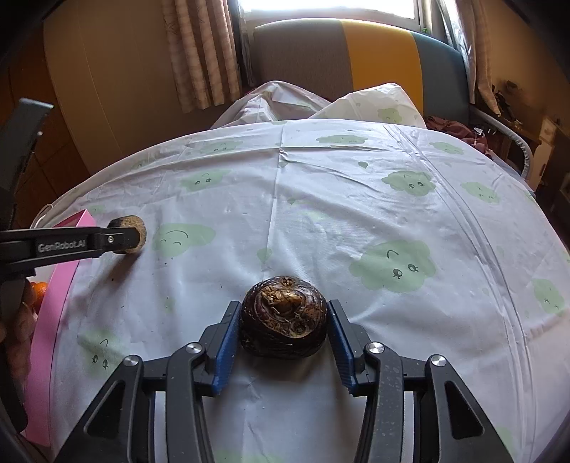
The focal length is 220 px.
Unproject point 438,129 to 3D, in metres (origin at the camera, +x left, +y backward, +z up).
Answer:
(-0.742, -0.733, 0.570)

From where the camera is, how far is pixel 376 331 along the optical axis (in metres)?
0.11

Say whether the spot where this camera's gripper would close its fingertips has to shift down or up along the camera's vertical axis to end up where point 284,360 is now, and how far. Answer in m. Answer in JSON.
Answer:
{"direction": "down", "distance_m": 0.023}

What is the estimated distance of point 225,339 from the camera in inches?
3.26

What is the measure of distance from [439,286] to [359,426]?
103mm

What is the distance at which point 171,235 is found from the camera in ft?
0.61

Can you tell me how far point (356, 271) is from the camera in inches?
5.47

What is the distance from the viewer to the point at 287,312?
3.95 inches

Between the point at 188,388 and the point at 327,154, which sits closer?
the point at 188,388

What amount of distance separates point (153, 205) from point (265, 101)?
0.51 metres

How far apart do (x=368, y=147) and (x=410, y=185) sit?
0.09 metres

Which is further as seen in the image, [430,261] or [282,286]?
[430,261]

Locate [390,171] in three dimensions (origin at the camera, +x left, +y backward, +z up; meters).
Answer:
(-0.120, -0.214, 0.086)

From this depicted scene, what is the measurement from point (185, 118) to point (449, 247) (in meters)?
1.29

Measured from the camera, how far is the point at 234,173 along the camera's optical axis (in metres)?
0.24

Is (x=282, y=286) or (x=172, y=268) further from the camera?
(x=172, y=268)

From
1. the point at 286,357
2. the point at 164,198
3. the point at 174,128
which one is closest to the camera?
the point at 286,357

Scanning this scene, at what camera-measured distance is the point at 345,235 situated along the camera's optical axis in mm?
161

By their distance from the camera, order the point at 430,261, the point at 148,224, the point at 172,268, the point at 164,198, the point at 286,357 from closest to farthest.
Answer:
the point at 286,357
the point at 430,261
the point at 172,268
the point at 148,224
the point at 164,198

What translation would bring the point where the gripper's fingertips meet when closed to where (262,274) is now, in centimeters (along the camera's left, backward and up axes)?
(1.5, -1.8, 1.9)

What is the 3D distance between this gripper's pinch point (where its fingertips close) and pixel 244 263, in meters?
0.05

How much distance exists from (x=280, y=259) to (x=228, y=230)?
0.06 metres

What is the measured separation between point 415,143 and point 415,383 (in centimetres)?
33.0

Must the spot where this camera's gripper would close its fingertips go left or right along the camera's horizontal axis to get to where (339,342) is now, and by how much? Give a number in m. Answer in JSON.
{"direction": "right", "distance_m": 0.023}

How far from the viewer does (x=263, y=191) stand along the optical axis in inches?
8.25

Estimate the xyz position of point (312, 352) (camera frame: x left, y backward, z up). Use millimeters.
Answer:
(-15, -99, -52)

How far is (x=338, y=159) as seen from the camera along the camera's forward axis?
0.24m
